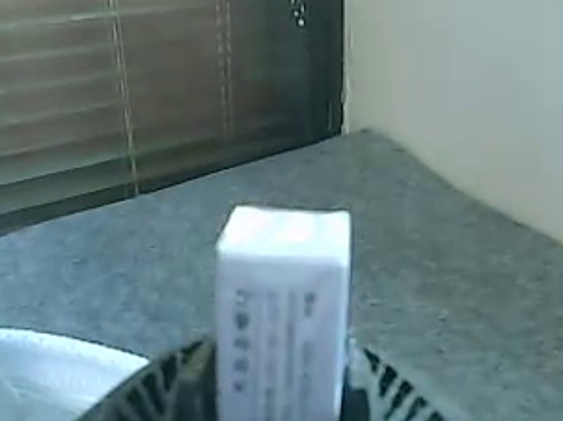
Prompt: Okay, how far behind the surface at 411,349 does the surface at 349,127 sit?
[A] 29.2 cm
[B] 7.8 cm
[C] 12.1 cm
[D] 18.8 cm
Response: [A]

